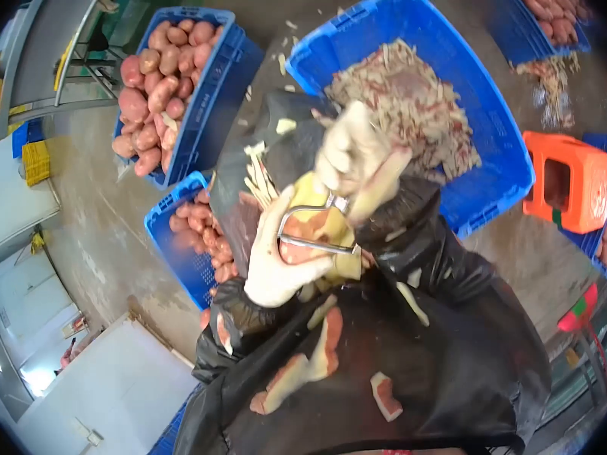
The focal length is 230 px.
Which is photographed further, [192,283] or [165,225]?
[192,283]

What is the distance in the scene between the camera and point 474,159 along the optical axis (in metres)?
0.609

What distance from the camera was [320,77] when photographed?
576mm

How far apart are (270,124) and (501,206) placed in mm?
539

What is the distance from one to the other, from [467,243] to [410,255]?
0.700 meters

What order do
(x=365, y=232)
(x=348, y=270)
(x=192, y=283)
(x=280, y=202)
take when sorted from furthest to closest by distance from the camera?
1. (x=192, y=283)
2. (x=348, y=270)
3. (x=280, y=202)
4. (x=365, y=232)

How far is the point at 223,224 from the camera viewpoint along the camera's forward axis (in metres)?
0.431

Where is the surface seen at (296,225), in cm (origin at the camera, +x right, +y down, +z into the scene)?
(-0.8, -0.2, 26.8)

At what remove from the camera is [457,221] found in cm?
47.2

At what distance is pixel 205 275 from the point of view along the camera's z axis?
0.880 m

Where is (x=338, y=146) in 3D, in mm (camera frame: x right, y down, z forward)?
(31, -72, 199)

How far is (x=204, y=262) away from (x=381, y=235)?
841 mm

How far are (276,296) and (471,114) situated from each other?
71.1cm

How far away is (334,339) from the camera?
8.85 inches

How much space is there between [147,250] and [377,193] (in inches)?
56.06

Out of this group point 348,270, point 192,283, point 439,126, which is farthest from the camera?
point 192,283

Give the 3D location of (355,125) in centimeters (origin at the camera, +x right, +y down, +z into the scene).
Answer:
(4.4, -8.7, 18.1)

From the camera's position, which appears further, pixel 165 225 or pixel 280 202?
pixel 165 225

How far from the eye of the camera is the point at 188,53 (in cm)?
45.7

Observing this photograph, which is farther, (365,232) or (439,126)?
(439,126)

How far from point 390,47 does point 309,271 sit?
754 millimetres

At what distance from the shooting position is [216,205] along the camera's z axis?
0.429m

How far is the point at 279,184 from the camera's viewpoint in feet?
1.150
